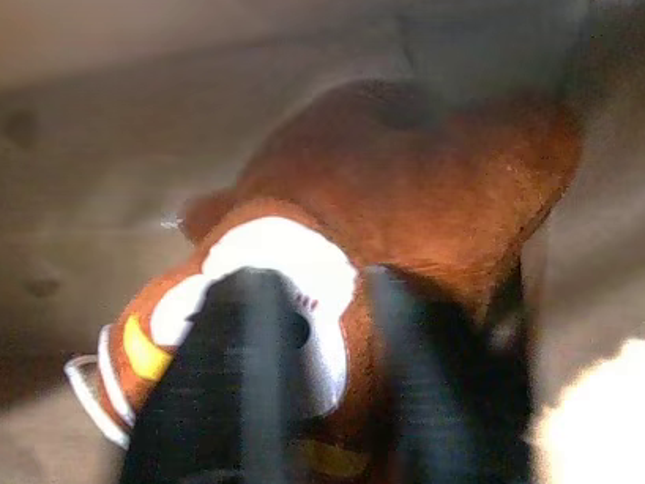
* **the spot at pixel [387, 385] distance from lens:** 87 millimetres
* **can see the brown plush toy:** true
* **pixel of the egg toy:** no egg toy visible
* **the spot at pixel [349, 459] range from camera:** 98 millimetres
